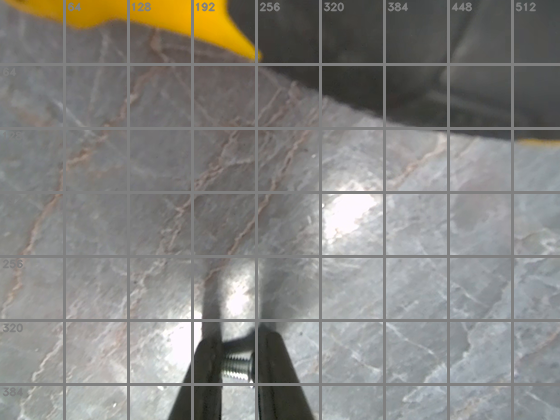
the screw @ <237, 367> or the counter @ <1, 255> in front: The counter
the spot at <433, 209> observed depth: 8.7 cm
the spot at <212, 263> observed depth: 8.6 cm
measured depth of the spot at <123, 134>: 6.8 cm
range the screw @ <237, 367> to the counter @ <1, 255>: 7.8 cm
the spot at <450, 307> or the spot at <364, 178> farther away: The spot at <450, 307>
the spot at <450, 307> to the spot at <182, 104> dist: 9.6 cm
